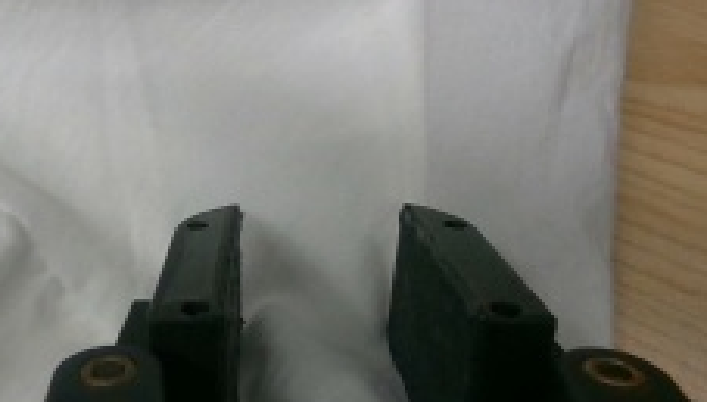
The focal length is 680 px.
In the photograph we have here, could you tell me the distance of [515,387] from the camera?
0.073 m

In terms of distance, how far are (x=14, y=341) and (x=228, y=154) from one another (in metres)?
0.047

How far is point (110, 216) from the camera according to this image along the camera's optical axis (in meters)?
0.111

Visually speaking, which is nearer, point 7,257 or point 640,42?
point 7,257

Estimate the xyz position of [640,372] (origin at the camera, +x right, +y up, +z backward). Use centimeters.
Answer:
(2.8, -1.7, -7.2)

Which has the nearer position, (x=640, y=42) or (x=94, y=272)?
(x=94, y=272)

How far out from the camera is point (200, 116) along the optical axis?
4.68 inches

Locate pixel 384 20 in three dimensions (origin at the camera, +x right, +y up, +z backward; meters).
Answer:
(0.005, 0.032, -0.125)

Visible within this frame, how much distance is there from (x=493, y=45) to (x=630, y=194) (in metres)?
0.039

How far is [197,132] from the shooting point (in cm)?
11.7

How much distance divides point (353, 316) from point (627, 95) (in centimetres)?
7.6

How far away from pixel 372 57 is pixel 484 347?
2.54 inches

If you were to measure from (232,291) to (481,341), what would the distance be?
1.13 inches

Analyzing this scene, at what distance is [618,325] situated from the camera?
108 millimetres

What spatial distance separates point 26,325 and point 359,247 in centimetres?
5.5

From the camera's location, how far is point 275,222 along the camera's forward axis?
4.21 inches

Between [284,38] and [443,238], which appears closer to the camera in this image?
[443,238]

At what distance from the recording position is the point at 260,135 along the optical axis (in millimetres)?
115

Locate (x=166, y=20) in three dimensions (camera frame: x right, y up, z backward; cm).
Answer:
(-3.7, 3.6, -13.1)

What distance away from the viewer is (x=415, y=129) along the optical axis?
4.37 inches

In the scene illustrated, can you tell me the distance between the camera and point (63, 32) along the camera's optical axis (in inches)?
5.22
